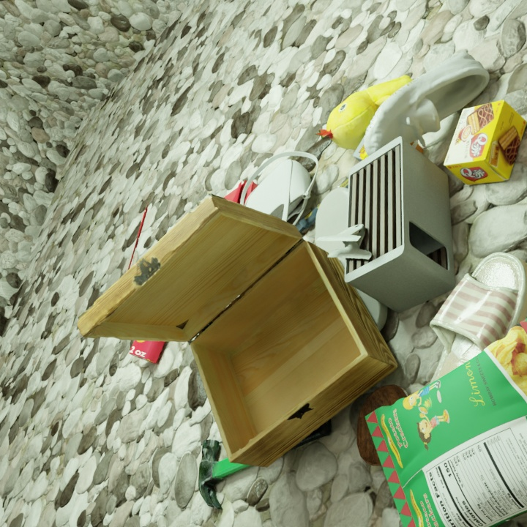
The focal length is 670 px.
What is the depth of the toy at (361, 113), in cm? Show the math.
Edges: (404, 75), (345, 149)
Actual span ≈ 18.2 cm
Span in the image = sqrt((404 - 345)^2 + (149 - 75)^2) = 95 px
Depth = focal length * actual span / span in the image = 670 * 18.2 / 95 = 128.4 cm
